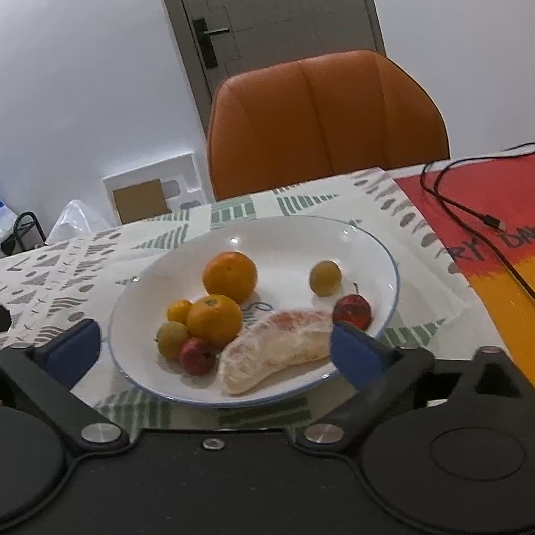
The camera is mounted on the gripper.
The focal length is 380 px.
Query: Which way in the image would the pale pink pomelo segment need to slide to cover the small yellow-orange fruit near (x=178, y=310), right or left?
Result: Left
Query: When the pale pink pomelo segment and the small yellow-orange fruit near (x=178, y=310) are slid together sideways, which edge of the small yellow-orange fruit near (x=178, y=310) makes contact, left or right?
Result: Right
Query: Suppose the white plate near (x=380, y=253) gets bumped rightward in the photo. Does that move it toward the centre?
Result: No
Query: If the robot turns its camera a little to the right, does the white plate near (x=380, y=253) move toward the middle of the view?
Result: Yes
